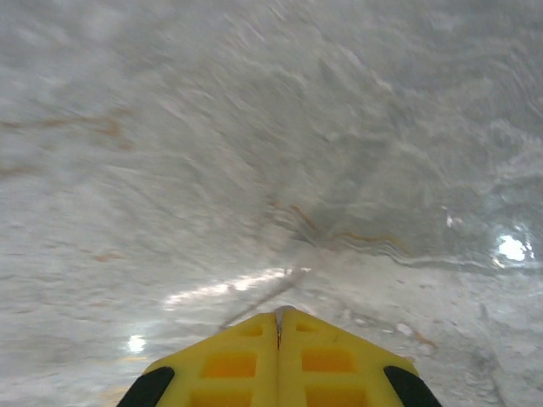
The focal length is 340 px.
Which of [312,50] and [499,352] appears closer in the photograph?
[312,50]

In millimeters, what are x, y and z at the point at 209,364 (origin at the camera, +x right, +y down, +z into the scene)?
(-13, 34, 71)

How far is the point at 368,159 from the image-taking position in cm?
10.6

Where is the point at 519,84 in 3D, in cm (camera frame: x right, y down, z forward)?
(7.0, -3.3, 9.4)

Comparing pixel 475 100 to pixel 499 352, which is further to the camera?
pixel 499 352

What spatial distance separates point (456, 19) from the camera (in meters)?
0.090

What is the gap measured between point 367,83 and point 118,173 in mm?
87

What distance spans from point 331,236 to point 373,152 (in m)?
0.031

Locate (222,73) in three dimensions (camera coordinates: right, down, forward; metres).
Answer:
(-0.015, -0.040, 0.103)

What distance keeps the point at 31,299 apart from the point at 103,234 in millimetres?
48

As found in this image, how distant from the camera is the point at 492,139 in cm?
9.9

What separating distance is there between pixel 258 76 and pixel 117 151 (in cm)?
5.5

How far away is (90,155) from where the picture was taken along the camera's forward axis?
0.118 meters

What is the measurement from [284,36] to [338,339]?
8.2 cm

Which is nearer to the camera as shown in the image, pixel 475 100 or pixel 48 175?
pixel 475 100

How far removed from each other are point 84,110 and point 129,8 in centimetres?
3.6

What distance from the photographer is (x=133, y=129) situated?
4.44 inches

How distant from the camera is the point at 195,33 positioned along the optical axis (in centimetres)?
10.1

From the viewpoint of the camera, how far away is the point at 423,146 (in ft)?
0.336

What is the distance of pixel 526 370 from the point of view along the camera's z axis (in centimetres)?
11.9

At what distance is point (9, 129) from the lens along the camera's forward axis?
0.391ft
